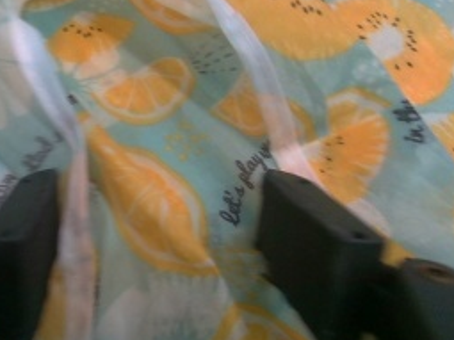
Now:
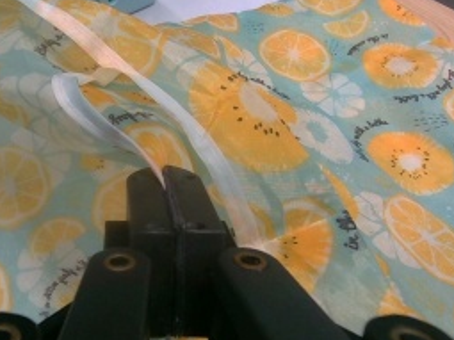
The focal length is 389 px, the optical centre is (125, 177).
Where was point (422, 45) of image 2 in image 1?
out of view
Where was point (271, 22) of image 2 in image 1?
out of view
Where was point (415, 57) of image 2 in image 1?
out of view
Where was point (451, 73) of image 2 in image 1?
out of view
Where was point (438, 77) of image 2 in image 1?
out of view
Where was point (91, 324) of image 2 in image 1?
on the gripper
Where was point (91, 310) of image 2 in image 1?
on the gripper
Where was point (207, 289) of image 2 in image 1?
on the gripper
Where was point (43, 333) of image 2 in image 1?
on the gripper
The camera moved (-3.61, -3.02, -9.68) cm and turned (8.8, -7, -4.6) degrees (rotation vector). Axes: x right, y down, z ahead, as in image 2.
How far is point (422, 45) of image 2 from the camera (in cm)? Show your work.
Match in image 1: out of view, so can't triangulate
Estimated depth ≈ 27.6 cm
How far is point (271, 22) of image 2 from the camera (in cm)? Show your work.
Match in image 1: out of view, so can't triangulate
Estimated depth ≈ 29.9 cm
